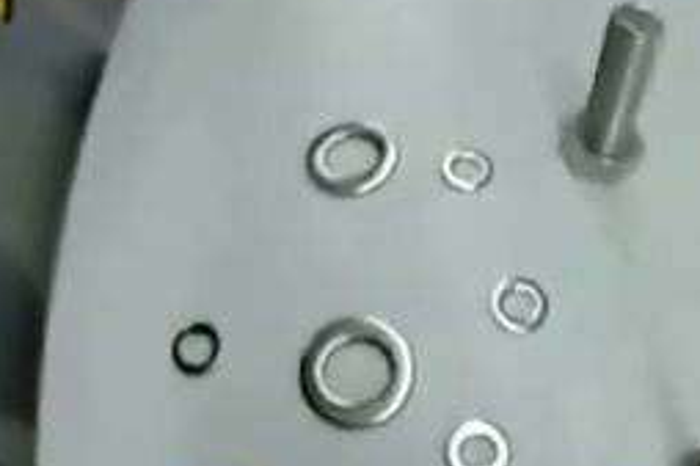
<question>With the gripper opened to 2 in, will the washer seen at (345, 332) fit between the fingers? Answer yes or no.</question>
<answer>Yes</answer>
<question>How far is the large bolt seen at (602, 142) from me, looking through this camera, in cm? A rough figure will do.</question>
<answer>~20 cm</answer>
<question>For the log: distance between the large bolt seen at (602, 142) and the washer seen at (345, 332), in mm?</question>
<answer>~113 mm</answer>
